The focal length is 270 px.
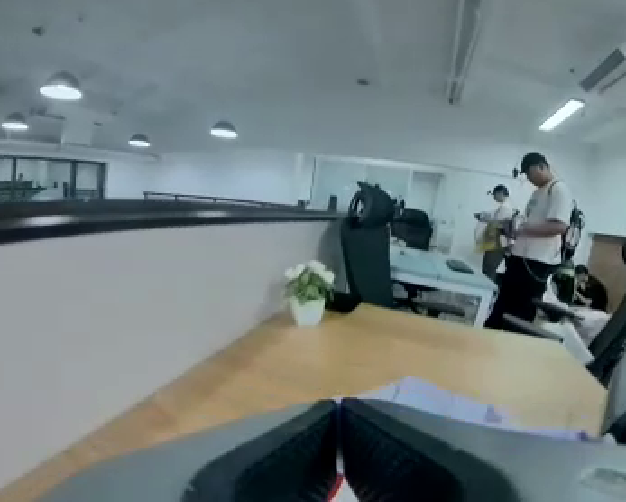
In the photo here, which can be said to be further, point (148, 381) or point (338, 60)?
point (338, 60)

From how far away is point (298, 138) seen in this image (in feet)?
17.31

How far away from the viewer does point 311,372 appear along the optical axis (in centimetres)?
44.2

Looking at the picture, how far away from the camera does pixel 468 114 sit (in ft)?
14.14

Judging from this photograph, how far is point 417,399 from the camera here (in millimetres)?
375

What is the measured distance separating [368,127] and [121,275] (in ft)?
17.61

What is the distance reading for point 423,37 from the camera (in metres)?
2.97

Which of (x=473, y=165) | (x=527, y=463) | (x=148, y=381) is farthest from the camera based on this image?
(x=473, y=165)

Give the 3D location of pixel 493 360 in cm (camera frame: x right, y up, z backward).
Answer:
(40.7, -24.5, -51.2)

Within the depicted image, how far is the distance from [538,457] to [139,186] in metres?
7.28

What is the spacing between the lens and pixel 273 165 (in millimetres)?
5482

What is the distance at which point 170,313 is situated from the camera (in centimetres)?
36.5

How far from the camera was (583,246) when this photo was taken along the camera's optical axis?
3.68 meters

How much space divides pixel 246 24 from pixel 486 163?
4.51 metres

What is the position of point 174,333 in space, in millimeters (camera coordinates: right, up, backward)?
(-208, -119, -372)

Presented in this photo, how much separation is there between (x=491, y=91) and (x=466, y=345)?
5002 millimetres

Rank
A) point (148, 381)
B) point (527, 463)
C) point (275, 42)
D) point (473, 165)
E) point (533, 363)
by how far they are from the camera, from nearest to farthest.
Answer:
1. point (527, 463)
2. point (148, 381)
3. point (533, 363)
4. point (275, 42)
5. point (473, 165)

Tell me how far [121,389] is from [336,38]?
14.577 feet

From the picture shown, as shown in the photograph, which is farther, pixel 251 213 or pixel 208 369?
pixel 251 213

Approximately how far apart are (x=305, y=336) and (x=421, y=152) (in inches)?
200.56

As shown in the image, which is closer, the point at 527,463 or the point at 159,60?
the point at 527,463

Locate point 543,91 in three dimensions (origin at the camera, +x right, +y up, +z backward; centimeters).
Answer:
(349.8, 255.9, -306.9)

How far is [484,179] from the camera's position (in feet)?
14.71
